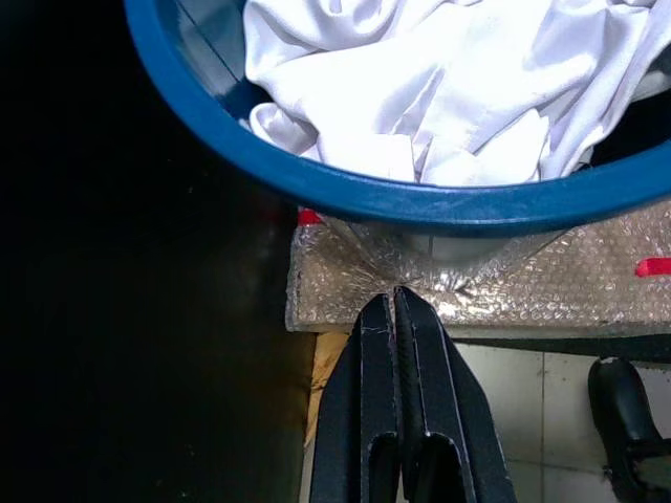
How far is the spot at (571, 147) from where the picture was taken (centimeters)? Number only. 18.6
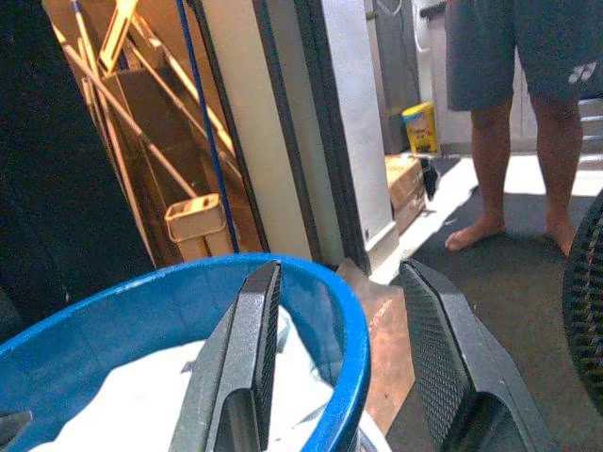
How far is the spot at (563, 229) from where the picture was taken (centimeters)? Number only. 106.6
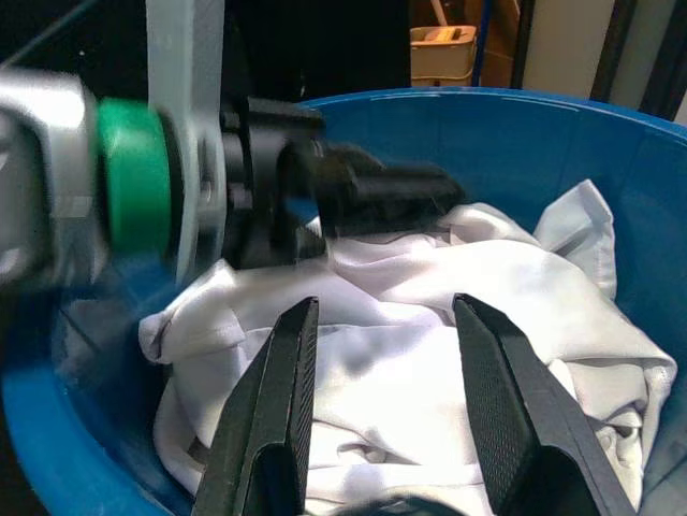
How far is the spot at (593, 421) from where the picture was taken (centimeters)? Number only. 21.2
